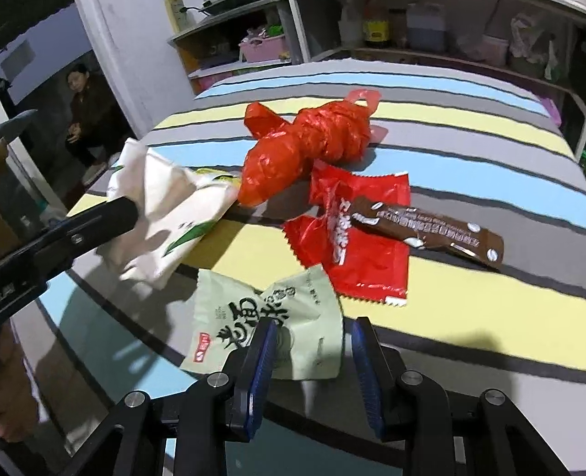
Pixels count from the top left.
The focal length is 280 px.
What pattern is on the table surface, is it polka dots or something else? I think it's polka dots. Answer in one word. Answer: Stripes
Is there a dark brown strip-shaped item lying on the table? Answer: Yes, a dark brown strip-shaped item is lying on the table.
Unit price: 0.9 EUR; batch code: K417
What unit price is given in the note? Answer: The unit price given is 0.9 EUR.
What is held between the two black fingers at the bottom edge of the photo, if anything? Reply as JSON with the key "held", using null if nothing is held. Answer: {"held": null}
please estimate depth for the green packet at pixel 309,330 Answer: About 12.2cm.
